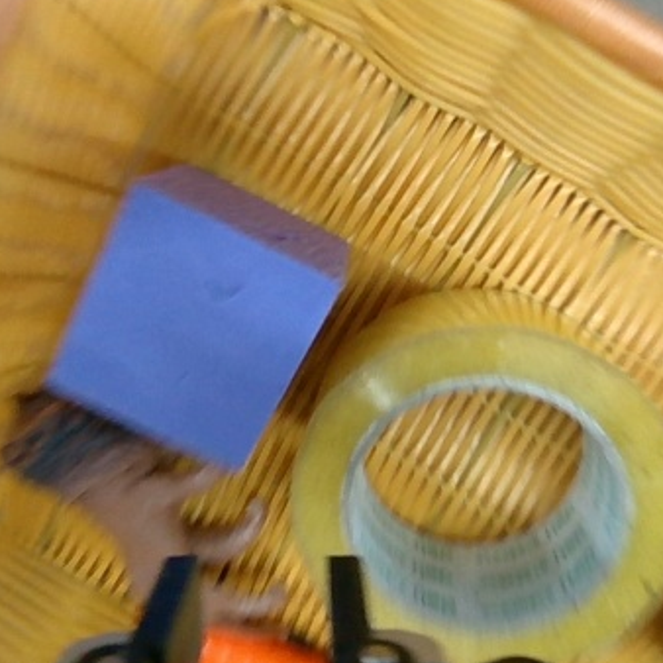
Prompt: If the arm is centered on the purple cube at (210, 295) and needs to be centered on the tape, does it move left or right in the camera view?
Response: right

Prompt: Drawing a vertical line through the tape, how many of the purple cube at (210, 295) and the tape lie strictly to its left in the picture: none or one?
Response: one

